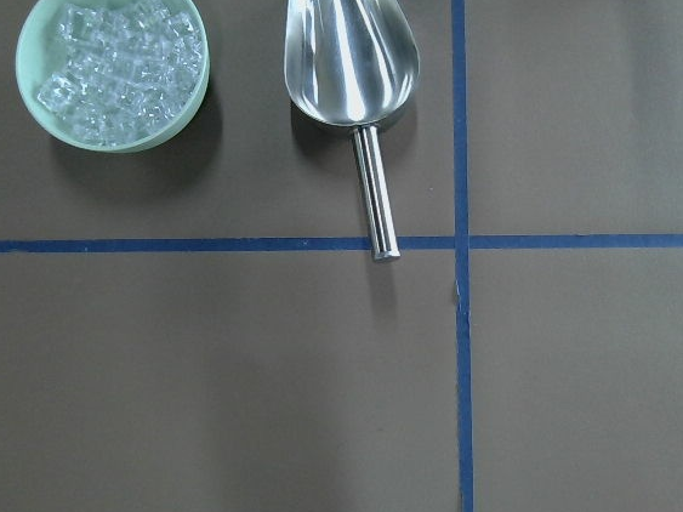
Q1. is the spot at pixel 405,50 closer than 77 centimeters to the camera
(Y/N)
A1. Y.

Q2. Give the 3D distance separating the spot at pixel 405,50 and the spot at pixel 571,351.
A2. Approx. 25.0 centimeters.

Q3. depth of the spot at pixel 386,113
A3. Approx. 40.1 centimeters.

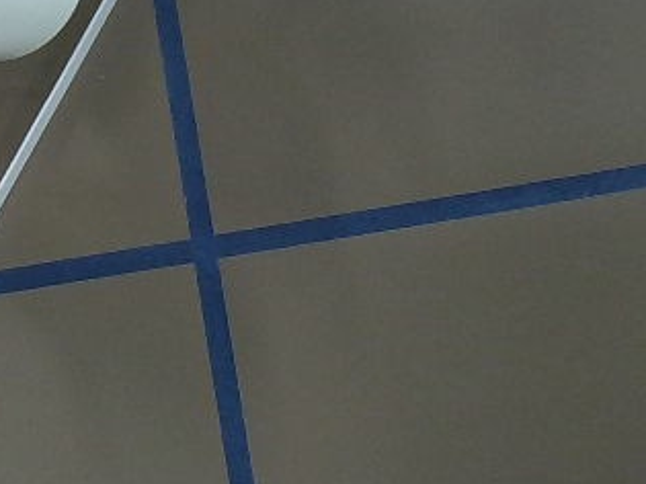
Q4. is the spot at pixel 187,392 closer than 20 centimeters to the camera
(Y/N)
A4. N.

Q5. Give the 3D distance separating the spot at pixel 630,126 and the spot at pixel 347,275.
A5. Approx. 13.4 centimeters.

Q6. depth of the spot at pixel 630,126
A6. Approx. 41.4 centimeters.

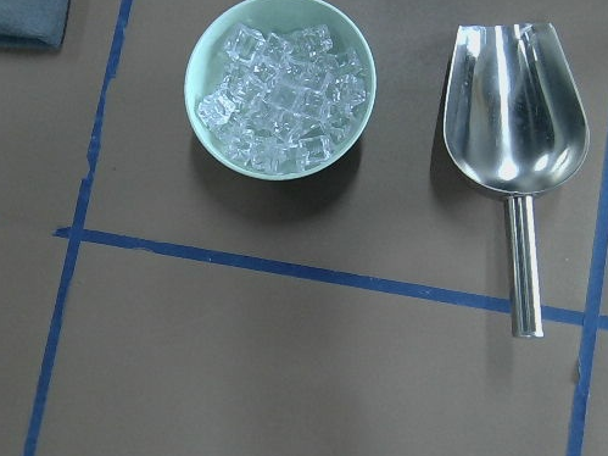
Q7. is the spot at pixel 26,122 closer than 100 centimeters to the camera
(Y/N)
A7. Y.

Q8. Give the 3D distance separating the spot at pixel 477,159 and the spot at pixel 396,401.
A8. Approx. 18.7 centimeters.

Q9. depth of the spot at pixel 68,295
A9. Approx. 45.2 centimeters.

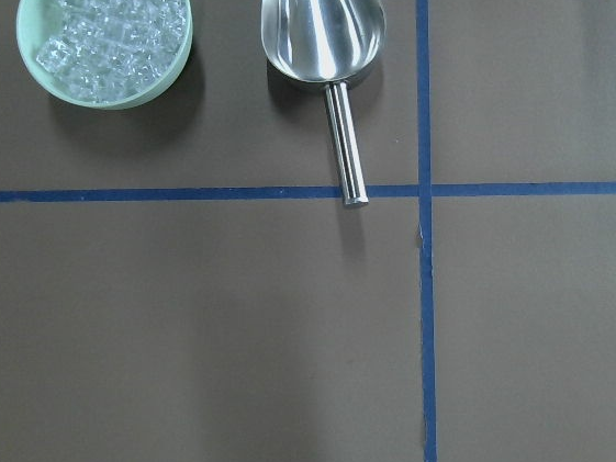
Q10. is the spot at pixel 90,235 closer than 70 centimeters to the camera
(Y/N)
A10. Y.

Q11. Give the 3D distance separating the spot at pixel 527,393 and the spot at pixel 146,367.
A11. Approx. 30.7 centimeters.

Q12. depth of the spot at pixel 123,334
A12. Approx. 42.4 centimeters.

